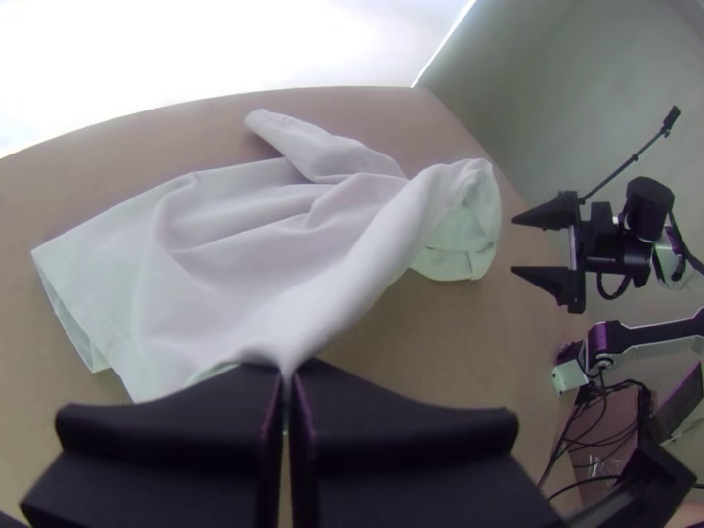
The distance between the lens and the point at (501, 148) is 71.4 inches.
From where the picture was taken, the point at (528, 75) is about 58.2 inches away.
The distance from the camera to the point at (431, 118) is 27.4 inches.
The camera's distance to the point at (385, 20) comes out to 28.9 inches.
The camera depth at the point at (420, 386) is 14.2 inches.
